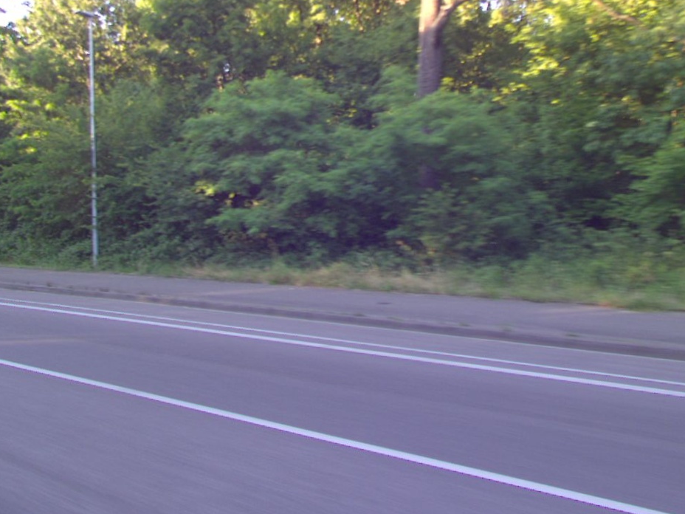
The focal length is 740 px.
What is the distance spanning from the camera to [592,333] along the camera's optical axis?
1108 centimetres

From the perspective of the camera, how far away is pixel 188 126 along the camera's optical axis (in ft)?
74.2

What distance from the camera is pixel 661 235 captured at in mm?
19269

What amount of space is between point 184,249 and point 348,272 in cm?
686

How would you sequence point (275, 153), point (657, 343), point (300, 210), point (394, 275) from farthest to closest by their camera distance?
point (275, 153) → point (300, 210) → point (394, 275) → point (657, 343)

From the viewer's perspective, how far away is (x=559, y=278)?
51.3 feet

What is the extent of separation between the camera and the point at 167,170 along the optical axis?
917 inches

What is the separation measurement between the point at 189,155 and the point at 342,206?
18.5 feet

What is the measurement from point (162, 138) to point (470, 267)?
14.5 meters

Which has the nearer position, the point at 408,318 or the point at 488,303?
the point at 408,318

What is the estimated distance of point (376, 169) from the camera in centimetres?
1773

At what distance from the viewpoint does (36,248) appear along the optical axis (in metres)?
29.6

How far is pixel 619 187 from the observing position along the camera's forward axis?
23.3m

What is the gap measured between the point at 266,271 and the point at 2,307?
663 centimetres

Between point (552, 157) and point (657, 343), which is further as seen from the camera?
point (552, 157)

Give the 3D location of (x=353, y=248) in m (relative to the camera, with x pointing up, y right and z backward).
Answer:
(0.25, 0.33, -21.48)

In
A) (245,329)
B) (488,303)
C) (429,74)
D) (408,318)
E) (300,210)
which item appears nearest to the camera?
(245,329)

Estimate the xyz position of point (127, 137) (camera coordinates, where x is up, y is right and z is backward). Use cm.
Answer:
(402, -746, -2500)

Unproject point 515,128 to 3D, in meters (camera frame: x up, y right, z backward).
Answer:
(3.22, 4.44, -18.95)

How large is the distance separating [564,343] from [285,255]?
38.0ft

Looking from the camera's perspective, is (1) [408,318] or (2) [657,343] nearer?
(2) [657,343]

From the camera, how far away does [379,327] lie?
13.0 metres

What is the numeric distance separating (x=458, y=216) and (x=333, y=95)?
28.6 ft
